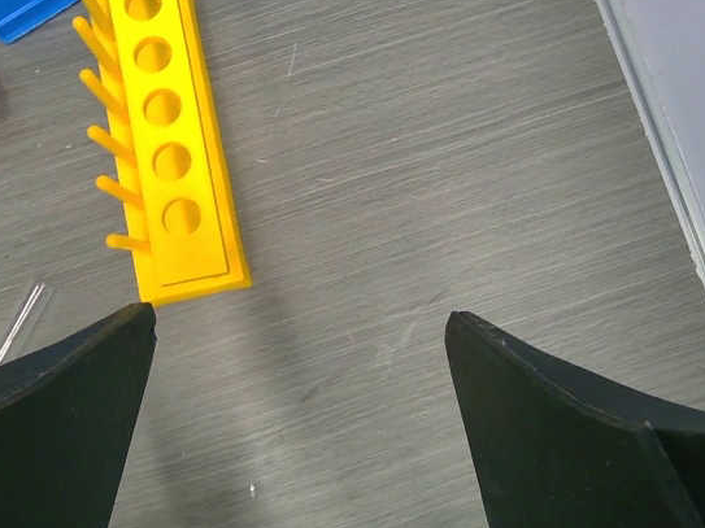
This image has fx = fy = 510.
Does the left half of the photo contain more or less of the yellow holed rack seen at (142,35) than the right half? -> more
Is it false that the yellow holed rack seen at (142,35) sits left of the photo's centre? -> no
